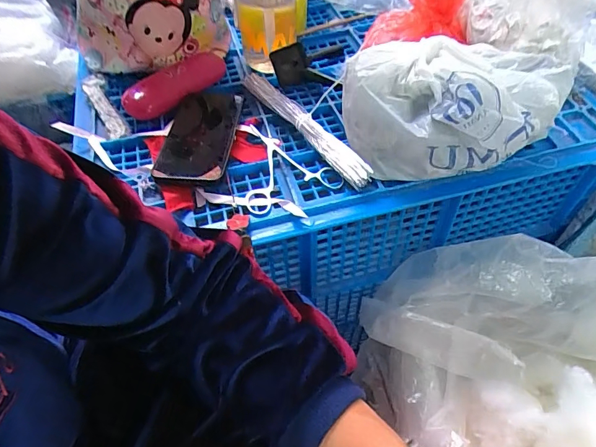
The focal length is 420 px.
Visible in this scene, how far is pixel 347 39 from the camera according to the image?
0.67m

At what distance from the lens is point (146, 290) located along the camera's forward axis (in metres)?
0.31

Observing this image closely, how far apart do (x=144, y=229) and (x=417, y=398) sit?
1.200ft

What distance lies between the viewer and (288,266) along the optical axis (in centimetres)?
49.6

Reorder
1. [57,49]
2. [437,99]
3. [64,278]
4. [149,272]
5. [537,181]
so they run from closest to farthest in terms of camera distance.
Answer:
1. [64,278]
2. [149,272]
3. [437,99]
4. [537,181]
5. [57,49]

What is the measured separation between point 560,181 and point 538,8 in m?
0.21

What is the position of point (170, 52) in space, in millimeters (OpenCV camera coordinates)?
(-171, -229, 562)

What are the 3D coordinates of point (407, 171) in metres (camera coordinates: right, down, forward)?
(0.117, -0.055, 0.447)

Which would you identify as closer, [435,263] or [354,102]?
[354,102]

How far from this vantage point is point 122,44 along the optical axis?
0.55 m

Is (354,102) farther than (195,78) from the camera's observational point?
No

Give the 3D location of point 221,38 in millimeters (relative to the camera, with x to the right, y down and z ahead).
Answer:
(-113, -273, 619)

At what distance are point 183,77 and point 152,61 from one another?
50 millimetres

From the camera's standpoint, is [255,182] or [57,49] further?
[57,49]

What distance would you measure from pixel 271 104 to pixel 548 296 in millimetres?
390

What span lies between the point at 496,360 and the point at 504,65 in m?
0.33

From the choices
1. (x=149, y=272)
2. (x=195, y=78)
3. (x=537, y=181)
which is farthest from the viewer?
(x=195, y=78)

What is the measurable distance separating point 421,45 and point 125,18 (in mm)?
354

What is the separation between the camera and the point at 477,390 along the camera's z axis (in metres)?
0.48

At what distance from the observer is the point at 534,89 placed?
42.2 centimetres

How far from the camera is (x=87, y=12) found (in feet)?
1.77

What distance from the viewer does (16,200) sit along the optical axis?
0.762 feet

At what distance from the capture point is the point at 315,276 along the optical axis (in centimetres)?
52.0
